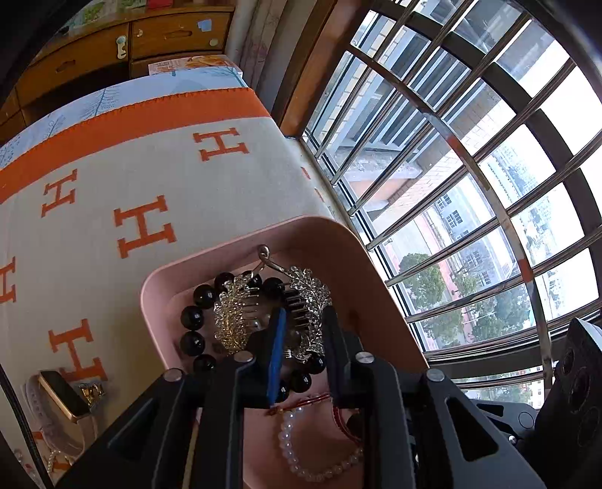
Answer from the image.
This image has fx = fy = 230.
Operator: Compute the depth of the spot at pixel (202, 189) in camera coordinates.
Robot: 17.1 cm
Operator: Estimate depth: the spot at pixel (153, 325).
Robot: 8.9 cm
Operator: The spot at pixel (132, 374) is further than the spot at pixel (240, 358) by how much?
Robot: 2.7 cm
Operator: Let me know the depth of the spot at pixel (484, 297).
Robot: 35.9 cm
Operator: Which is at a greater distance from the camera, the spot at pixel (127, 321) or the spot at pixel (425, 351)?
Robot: the spot at pixel (425, 351)
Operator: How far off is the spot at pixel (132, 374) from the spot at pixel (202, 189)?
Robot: 14.8 cm
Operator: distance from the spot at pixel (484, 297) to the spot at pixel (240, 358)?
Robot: 49.5 cm
